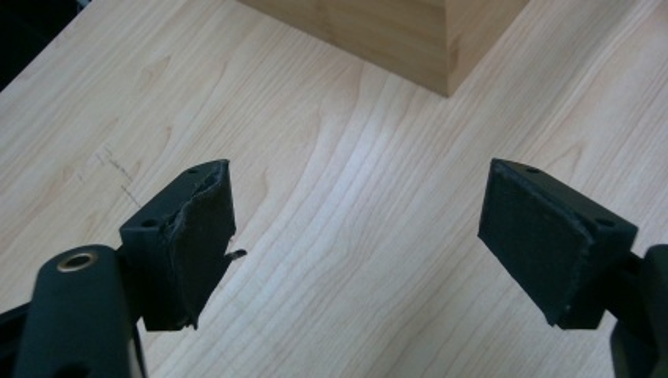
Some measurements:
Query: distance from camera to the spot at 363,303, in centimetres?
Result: Approximately 16.2 cm.
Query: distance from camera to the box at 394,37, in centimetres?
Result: Approximately 17.7 cm.
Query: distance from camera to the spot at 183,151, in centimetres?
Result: Approximately 23.7 cm.
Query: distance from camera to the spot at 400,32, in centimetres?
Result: Approximately 17.0 cm.
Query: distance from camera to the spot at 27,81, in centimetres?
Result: Approximately 34.9 cm.
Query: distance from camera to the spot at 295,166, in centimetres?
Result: Approximately 20.4 cm.
